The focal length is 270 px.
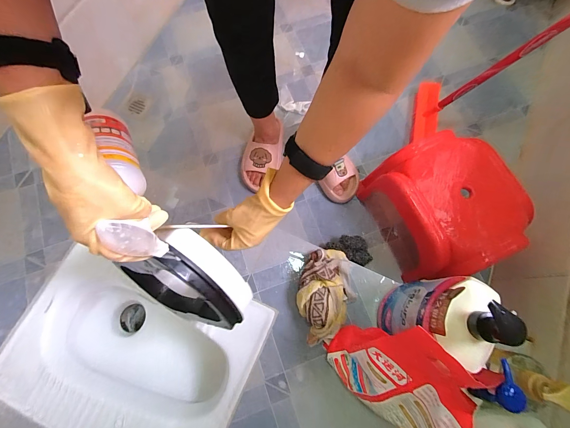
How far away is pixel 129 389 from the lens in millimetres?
586

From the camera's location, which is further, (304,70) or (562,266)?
(304,70)

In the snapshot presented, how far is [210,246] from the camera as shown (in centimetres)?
41.1

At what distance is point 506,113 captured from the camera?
0.94 meters

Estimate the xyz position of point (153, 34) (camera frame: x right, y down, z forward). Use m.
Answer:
(-0.503, -0.685, 1.045)

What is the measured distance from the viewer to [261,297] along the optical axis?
60.5cm

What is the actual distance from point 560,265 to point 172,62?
4.188ft

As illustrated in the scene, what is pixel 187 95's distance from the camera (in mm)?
965

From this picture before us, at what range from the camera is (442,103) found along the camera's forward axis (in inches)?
31.90

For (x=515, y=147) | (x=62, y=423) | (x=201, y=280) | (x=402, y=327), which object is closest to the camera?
(x=201, y=280)

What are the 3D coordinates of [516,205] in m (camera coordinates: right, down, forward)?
(0.503, -0.018, 0.595)

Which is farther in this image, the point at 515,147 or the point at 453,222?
the point at 515,147

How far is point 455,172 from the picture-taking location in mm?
651

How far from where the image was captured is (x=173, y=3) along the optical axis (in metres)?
1.06

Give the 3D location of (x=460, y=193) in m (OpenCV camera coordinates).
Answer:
(0.403, -0.048, 0.627)

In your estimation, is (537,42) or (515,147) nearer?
(537,42)

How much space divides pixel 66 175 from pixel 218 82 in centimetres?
86.3

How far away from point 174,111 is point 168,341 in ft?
2.39

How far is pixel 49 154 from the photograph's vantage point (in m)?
0.24

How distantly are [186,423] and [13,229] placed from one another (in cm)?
59.6

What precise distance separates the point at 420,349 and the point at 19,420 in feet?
2.52

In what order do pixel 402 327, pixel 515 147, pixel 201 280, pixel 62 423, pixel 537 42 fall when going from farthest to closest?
pixel 515 147
pixel 537 42
pixel 62 423
pixel 402 327
pixel 201 280

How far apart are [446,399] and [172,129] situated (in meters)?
0.97
